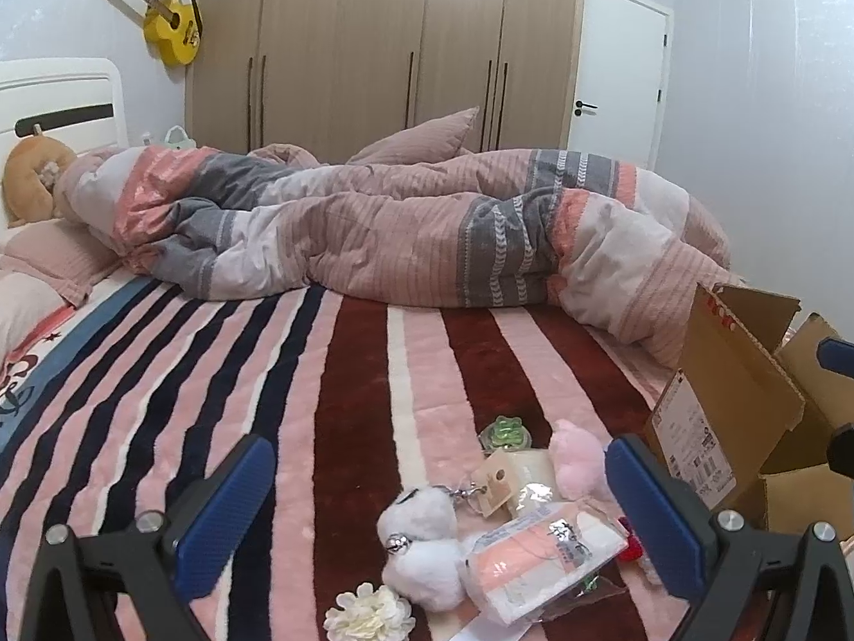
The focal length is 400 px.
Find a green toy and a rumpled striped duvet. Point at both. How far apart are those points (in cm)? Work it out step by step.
Green toy: at (507, 434), depth ~ 35.5 cm
Rumpled striped duvet: at (443, 228), depth ~ 55.4 cm
Gap across the image ~ 24.6 cm
Depth gap = 55.4 - 35.5 = 19.9 cm
Straight-line distance = sqrt(gap across the image**2 + depth gap**2) = sqrt(24.6**2 + 19.9**2) = 31.6 cm
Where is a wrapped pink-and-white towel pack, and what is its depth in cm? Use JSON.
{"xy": [542, 559], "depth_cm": 20.8}
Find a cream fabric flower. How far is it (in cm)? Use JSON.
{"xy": [369, 627], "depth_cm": 18.3}
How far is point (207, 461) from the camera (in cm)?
30.6
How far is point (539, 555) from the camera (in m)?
0.210
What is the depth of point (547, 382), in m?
0.440
